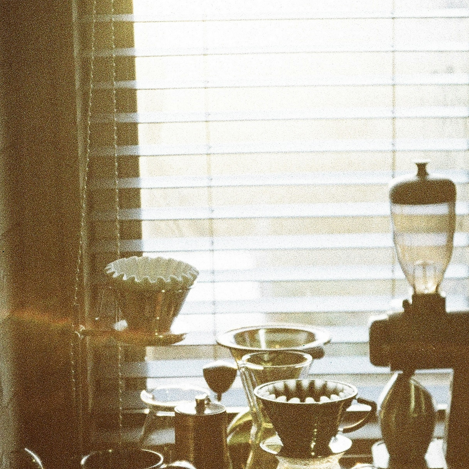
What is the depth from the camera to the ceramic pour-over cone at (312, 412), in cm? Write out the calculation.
Edge pixels: (254, 394), (357, 394)
Physical span parallel to the image plane: about 15.0 cm
Span in the image = 357 - 254 = 103 px
Focal length: about 1090 px
Distance from the camera = focal length * physical span / span in the image = 1090 * 15.0 / 103 = 158.7 cm
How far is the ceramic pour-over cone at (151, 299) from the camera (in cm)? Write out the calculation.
Edge pixels: (105, 274), (198, 274)
Physical span parallel to the image plane: about 14.9 cm
Span in the image = 198 - 105 = 93 px
Distance from the camera = focal length * physical span / span in the image = 1090 * 14.9 / 93 = 174.6 cm
